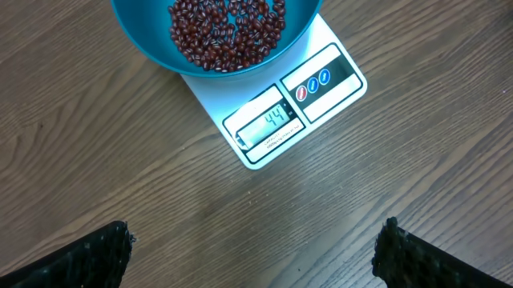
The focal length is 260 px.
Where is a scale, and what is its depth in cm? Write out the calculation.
Location: (269, 104)
Opposite edges: (217, 125), (338, 40)
Span in the image = √((338 - 217)² + (125 - 40)²) = 148 px
Physical span ≈ 15.1 cm
Depth = focal length · physical span / span in the image = 260 · 15.1 / 148 = 26.5 cm
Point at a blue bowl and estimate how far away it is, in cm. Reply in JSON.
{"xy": [143, 16], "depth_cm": 22.5}
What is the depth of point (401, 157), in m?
0.273
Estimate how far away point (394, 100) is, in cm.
27.7
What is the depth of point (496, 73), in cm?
27.1
